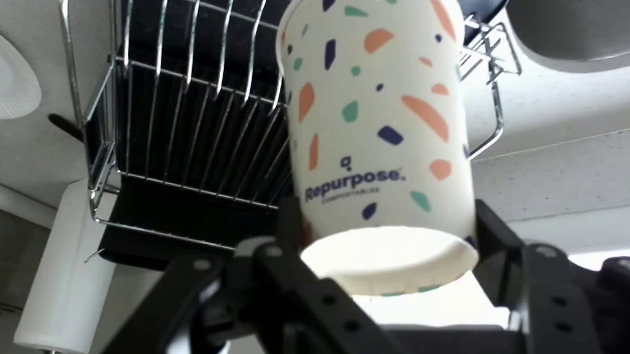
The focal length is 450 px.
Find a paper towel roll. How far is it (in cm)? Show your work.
Location: (69, 275)
Edge pixels: (41, 258), (111, 282)
Size in the image = sqrt((111 - 41)^2 + (282 - 258)^2) = 74 px
True size: about 12.5 cm
Depth = focal length * true size / size in the image = 450 * 12.5 / 74 = 76.0 cm
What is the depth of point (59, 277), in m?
0.768
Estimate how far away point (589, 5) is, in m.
0.521
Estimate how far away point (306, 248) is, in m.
0.146
